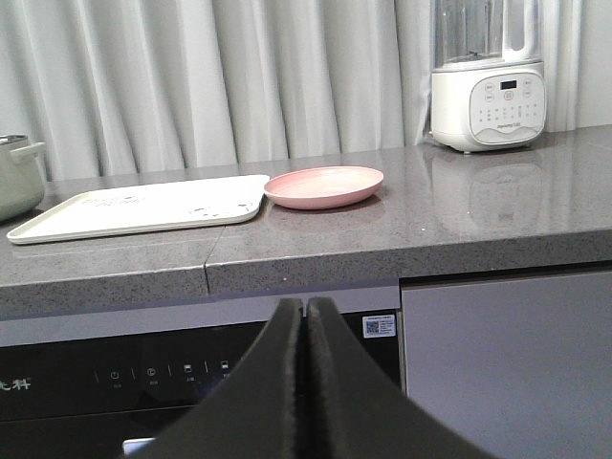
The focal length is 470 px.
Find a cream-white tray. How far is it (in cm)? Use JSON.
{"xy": [201, 210], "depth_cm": 76.6}
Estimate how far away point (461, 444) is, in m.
0.062
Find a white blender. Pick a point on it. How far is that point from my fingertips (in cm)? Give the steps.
Where the fingertips would meet: at (305, 332), depth: about 12.0 cm
White blender: at (488, 76), depth: about 89.9 cm
Forward = object depth - fingertip depth = 89.9 - 12.0 = 77.9 cm
Right of the fingertips: about 34.5 cm
Down from the fingertips: about -29.0 cm
Straight-line distance = sqrt(forward^2 + right^2 + down^2) = sqrt(77.9^2 + 34.5^2 + (-29.0)^2) = 90.0 cm
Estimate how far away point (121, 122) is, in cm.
115.3
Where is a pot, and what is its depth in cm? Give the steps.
Pixel: (22, 186)
Edge pixels: (22, 135), (22, 212)
Size in the image = 212 - 135 = 77 px
Physical size: about 14.6 cm
Distance = focal length * physical size / size in the image = 470 * 14.6 / 77 = 89.1 cm
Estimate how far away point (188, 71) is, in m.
1.108
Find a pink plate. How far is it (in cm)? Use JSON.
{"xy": [337, 185], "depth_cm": 81.7}
